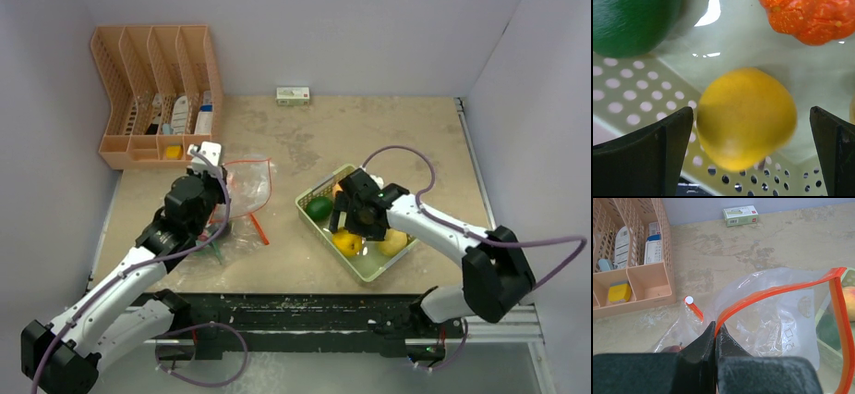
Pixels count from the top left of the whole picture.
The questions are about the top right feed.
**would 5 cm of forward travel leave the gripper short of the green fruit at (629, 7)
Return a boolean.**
False

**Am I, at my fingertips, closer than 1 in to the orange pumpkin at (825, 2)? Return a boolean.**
False

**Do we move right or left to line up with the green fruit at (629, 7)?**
Left

